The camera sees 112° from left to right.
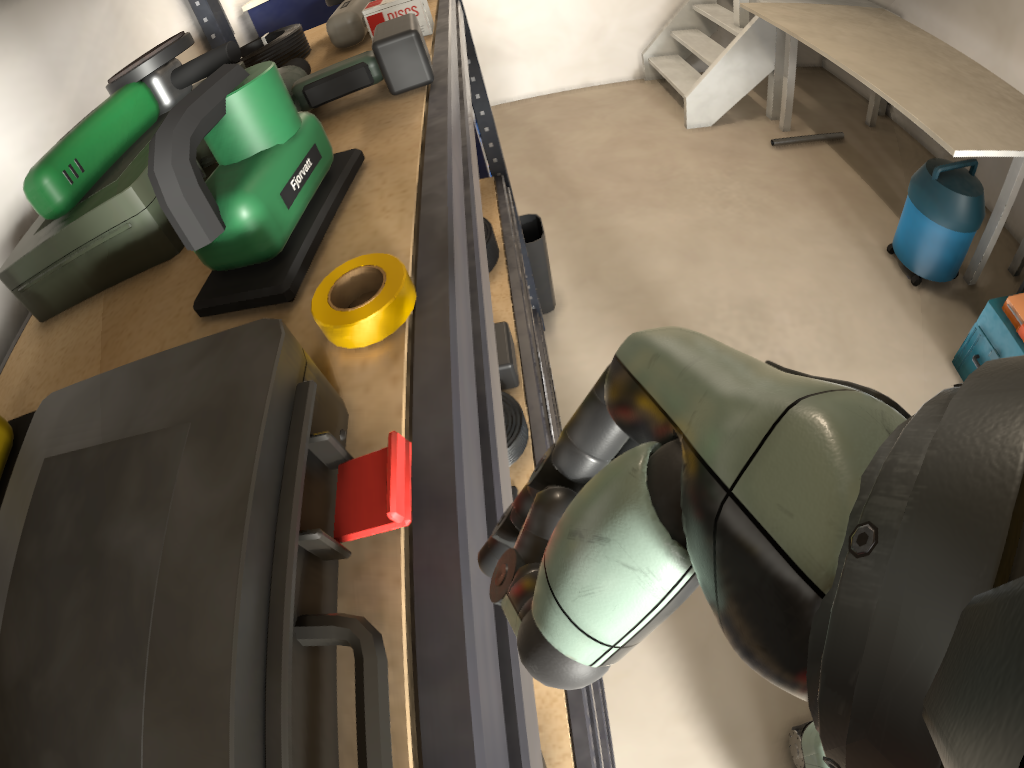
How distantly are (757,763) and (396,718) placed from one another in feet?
4.356

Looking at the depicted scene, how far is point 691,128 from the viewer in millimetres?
2614

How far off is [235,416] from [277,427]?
0.018 meters

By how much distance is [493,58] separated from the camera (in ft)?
9.684

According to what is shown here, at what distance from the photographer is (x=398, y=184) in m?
0.380

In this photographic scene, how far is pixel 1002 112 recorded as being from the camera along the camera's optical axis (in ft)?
3.748

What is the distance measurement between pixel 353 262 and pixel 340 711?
240mm

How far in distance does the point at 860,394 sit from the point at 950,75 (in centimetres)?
248.4

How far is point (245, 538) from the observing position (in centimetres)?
15.0

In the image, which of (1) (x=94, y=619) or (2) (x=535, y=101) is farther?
(2) (x=535, y=101)

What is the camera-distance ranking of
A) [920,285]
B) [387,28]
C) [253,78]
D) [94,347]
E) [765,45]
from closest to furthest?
[253,78] < [94,347] < [387,28] < [920,285] < [765,45]

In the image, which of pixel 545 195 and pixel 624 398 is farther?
pixel 545 195

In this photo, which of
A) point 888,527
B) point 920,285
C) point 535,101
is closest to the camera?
point 888,527

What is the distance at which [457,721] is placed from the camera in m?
0.162

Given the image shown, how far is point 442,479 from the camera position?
22.4 cm

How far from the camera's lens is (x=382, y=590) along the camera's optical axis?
198 mm

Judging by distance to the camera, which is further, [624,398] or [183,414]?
[183,414]

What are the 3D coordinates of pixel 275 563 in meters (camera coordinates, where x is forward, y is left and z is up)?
(0.158, 0.080, -0.061)

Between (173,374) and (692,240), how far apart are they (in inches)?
84.97

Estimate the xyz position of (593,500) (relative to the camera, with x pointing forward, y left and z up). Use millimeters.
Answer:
(93, -15, -21)

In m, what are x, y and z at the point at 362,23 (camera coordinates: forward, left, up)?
(0.697, 0.246, 0.593)

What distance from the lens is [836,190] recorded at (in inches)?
82.83

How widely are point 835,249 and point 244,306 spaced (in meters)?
2.266
